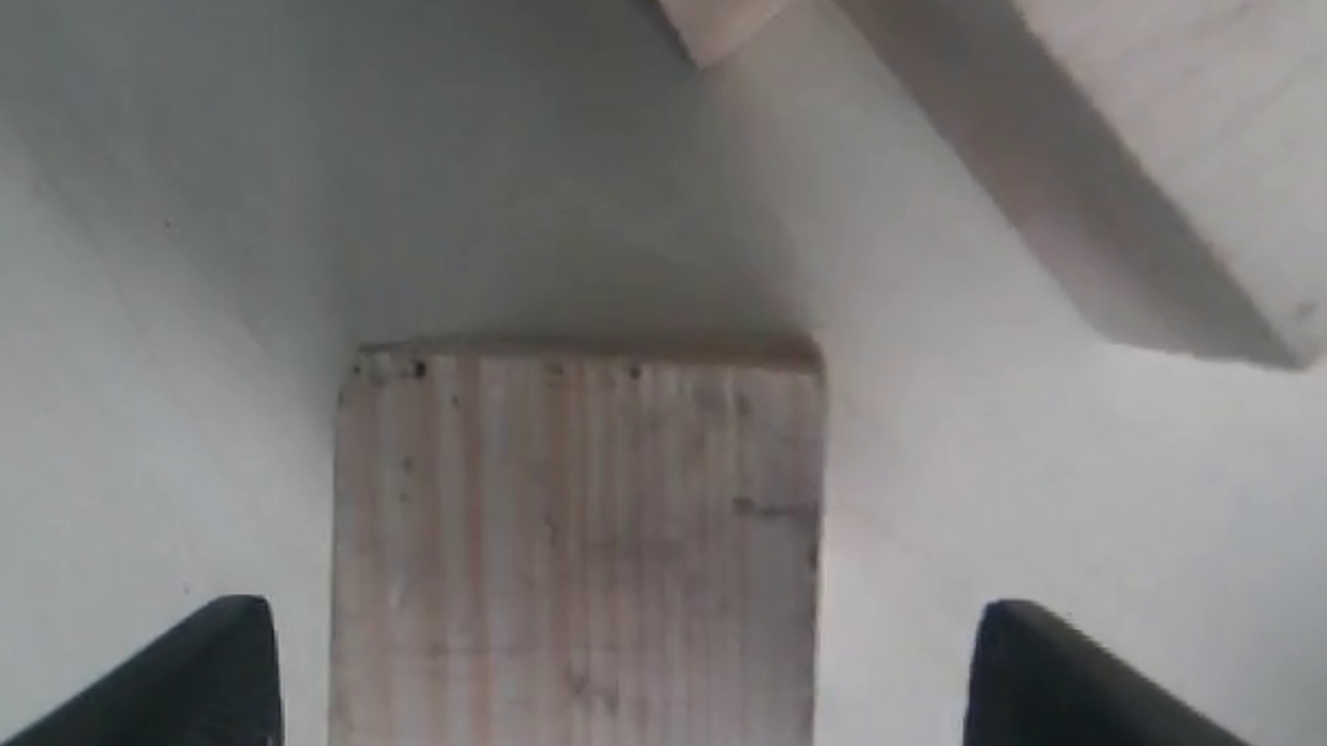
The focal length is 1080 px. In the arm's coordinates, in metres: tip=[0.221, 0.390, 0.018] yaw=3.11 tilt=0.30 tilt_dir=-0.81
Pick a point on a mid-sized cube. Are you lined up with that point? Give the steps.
Mid-sized cube: pixel (577, 606)
Going straight down, the gripper lands at: (617, 662)
Gap right in the picture ≈ -0.001 m
Gap up in the picture ≈ 0.011 m
Picture right, in the arm's axes = (cos(yaw), sin(yaw)) = (cos(3.11), sin(3.11)) = (-1.000, 0.032)
Picture up, in the arm's axes = (-sin(yaw), cos(yaw)) = (-0.032, -1.000)
Move = gap right · picture right + gap up · picture up = -0.001 · (-1.000, 0.032) + 0.011 · (-0.032, -1.000) = (0.001, -0.011) m
Target = tip + move = (0.221, 0.390) + (0.001, -0.011) = (0.222, 0.379) m
Length of the move = √(0.001² + (-0.011)²) = 0.011 m
Lined up (within 0.02 m)? 0.011 < 0.02, so yes
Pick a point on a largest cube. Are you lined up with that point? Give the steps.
Largest cube: pixel (1108, 88)
Going straight down, the gripper lands at: (617, 662)
Gap right in the picture ≈ 0.041 m
Gap up in the picture ≈ 0.059 m
Picture right, in the arm's axes = (cos(yaw), sin(yaw)) = (cos(3.11), sin(3.11)) = (-1.000, 0.032)
Picture up, in the arm's axes = (-sin(yaw), cos(yaw)) = (-0.032, -1.000)
Move = gap right · picture right + gap up · picture up = 0.041 · (-1.000, 0.032) + 0.059 · (-0.032, -1.000) = (-0.043, -0.058) m
Target = tip + move = (0.221, 0.390) + (-0.043, -0.058) = (0.178, 0.332) m
Length of the move = √((-0.043)² + (-0.058)²) = 0.072 m
Lined up (within 0.02 m)? 0.072 ≥ 0.02, so no
